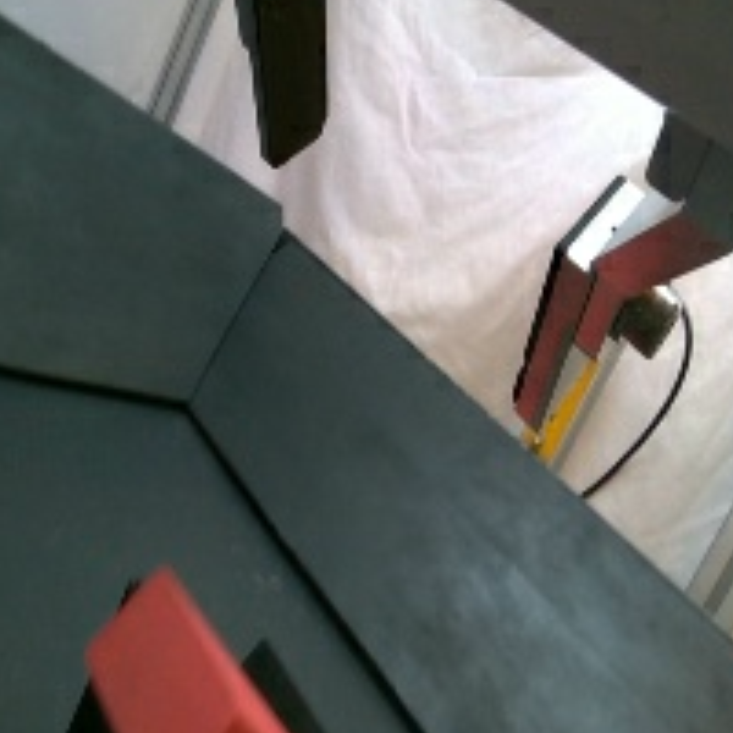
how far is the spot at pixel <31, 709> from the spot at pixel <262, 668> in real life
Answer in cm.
About 10.4 centimetres.
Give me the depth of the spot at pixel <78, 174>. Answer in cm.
About 47.1 centimetres.
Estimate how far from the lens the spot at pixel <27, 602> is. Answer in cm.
About 28.2 centimetres.
